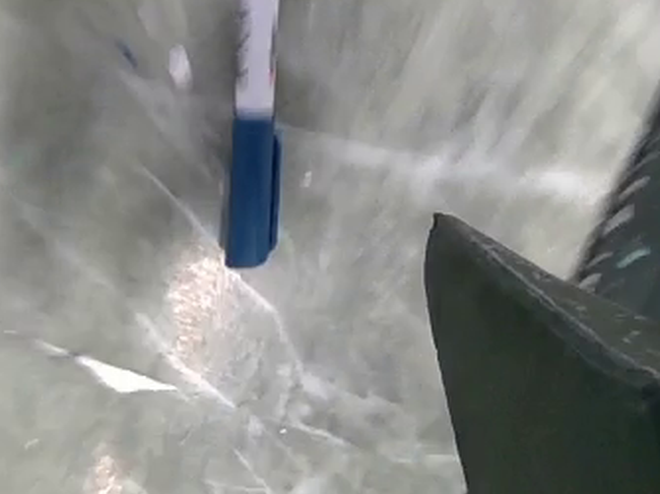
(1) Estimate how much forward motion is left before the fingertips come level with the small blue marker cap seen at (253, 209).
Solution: 0.036 meters
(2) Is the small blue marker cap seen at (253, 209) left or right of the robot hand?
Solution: Right
